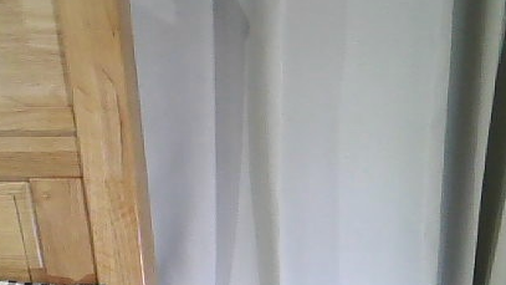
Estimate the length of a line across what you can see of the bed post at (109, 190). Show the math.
Actual span ≈ 7.1 cm
Edges: (86, 193), (146, 186)
Apparent span = √((146 − 86)² + (193 − 186)²) = 60 px
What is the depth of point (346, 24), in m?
0.776
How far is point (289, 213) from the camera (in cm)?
81.0
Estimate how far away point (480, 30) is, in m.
0.848
